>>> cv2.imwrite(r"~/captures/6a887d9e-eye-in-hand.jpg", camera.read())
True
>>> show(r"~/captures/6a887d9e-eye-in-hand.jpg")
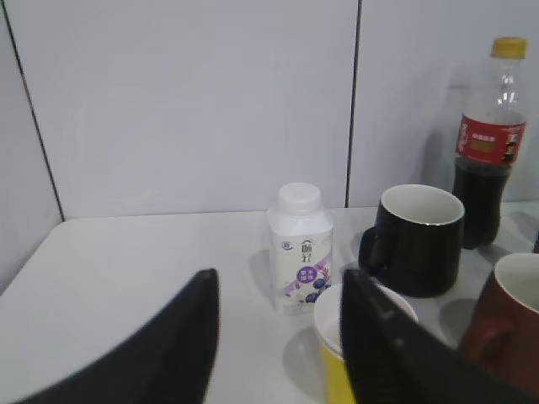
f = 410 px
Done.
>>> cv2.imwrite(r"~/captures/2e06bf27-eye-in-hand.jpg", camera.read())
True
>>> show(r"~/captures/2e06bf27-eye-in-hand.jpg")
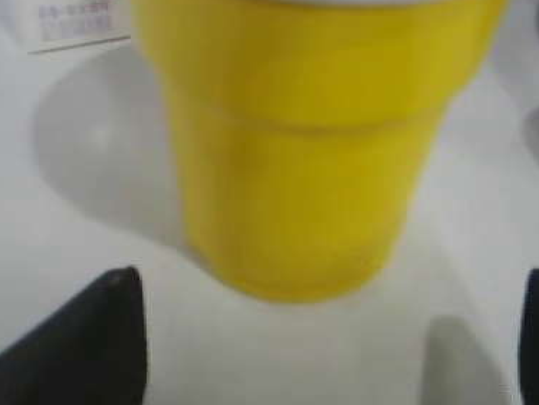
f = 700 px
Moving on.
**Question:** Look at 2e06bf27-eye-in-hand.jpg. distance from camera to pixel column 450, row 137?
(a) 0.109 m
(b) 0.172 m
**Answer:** (b)

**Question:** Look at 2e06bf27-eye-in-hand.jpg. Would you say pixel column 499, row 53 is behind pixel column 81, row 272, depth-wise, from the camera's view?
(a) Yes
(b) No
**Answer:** (a)

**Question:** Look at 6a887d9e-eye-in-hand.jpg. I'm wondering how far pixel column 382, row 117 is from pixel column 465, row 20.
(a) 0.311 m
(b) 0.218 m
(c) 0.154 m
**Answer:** (c)

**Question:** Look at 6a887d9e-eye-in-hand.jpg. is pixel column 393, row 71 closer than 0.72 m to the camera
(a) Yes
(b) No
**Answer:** (a)

